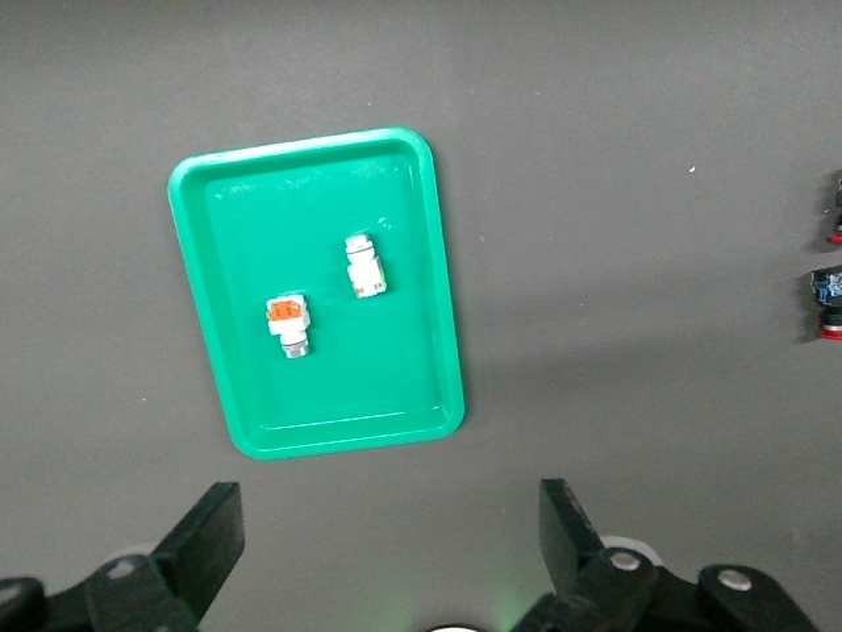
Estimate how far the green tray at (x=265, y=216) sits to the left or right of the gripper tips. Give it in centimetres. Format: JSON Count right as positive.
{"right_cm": -15.8}
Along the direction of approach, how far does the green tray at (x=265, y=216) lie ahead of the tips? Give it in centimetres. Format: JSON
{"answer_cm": 38.2}
